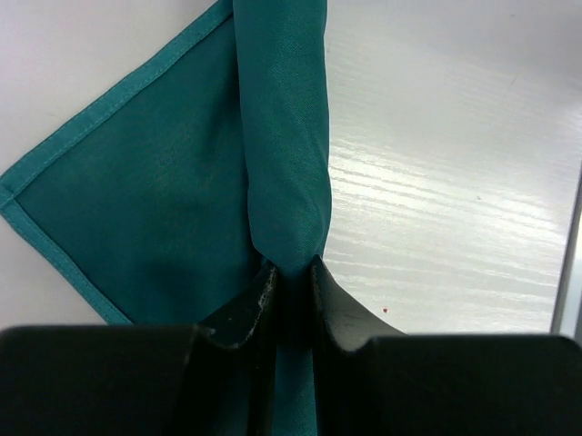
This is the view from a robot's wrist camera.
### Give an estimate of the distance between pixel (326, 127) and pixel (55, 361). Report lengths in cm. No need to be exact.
13 centimeters

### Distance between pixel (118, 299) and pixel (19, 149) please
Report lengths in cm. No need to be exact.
7 centimeters

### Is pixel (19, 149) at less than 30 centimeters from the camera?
yes

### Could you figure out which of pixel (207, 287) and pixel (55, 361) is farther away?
pixel (207, 287)

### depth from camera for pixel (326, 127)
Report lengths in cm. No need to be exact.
14 centimeters

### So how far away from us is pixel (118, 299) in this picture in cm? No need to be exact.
15 centimeters

